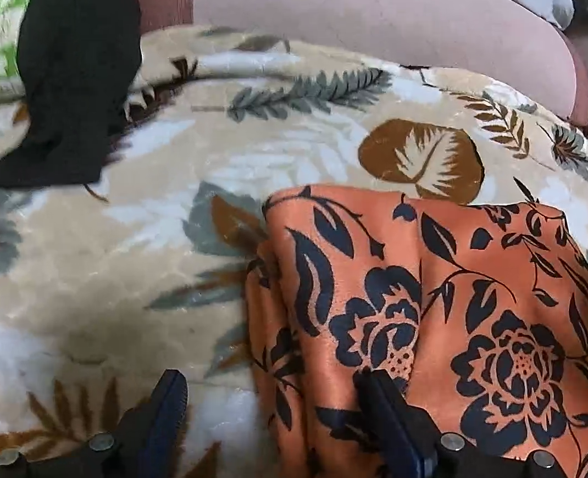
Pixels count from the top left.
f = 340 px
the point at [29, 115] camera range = 23.0 cm
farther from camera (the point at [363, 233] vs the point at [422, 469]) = the point at [363, 233]
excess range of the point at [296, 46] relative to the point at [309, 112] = 5.8 cm
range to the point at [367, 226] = 14.8 cm
